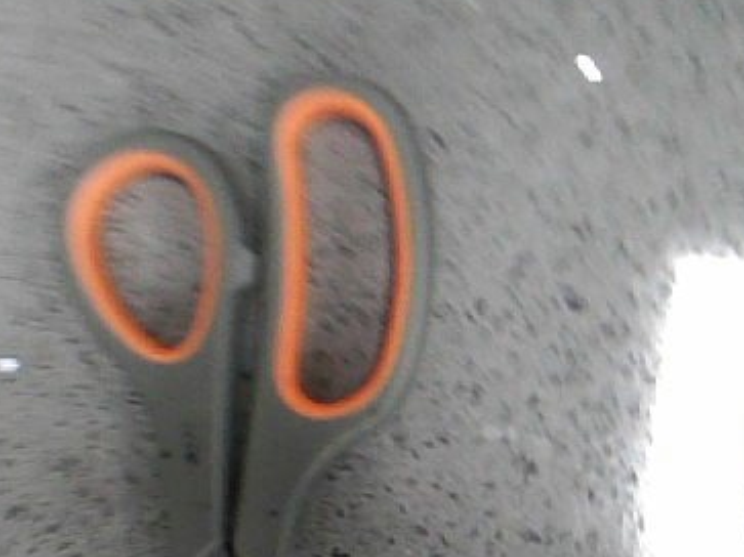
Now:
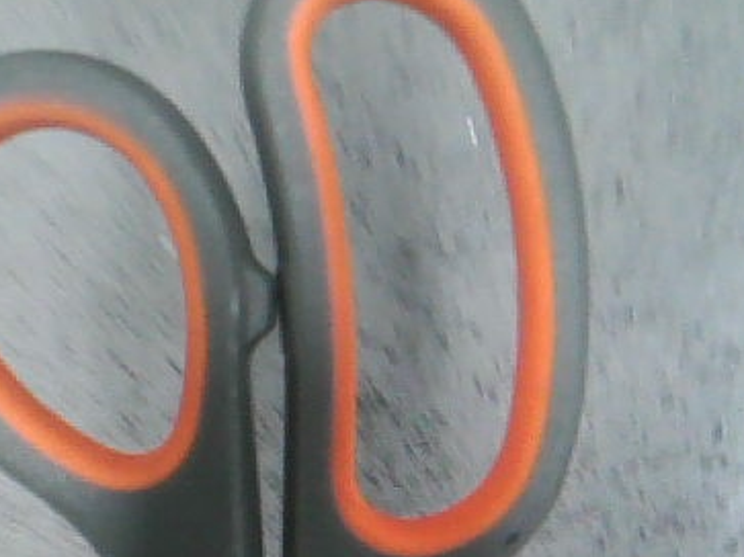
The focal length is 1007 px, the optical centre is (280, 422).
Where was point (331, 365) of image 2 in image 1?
moved
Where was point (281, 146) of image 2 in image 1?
moved
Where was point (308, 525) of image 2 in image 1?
moved
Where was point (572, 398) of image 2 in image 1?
moved
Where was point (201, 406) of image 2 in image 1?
moved
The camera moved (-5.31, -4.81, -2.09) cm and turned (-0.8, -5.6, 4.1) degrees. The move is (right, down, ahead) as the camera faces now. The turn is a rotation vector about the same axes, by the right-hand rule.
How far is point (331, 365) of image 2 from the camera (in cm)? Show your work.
Match in image 1: it moved, so can't triangulate
Depth by eye ≈ 10.6 cm
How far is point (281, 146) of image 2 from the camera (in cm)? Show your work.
Match in image 1: it moved, so can't triangulate
Depth by eye ≈ 10.5 cm
